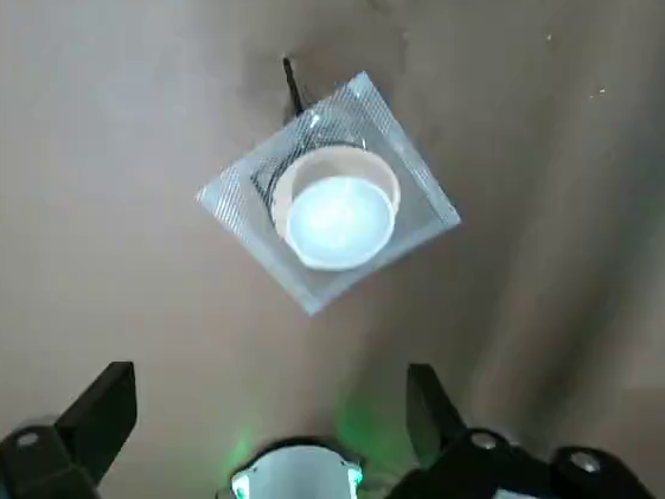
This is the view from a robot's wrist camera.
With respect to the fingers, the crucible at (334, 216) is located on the right.
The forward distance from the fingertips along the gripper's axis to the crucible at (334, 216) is 4.6 inches.
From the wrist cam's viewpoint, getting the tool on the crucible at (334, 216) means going up.
